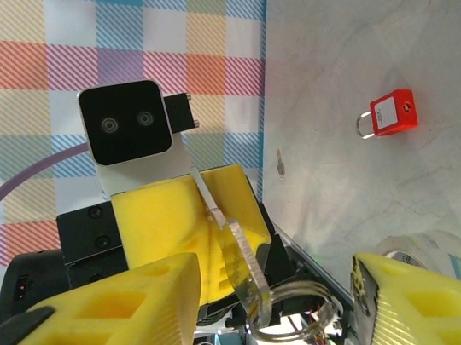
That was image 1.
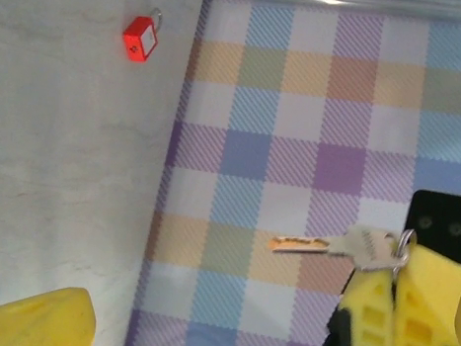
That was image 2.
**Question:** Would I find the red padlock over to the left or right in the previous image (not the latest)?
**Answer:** Right

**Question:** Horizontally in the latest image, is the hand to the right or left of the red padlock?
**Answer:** Right

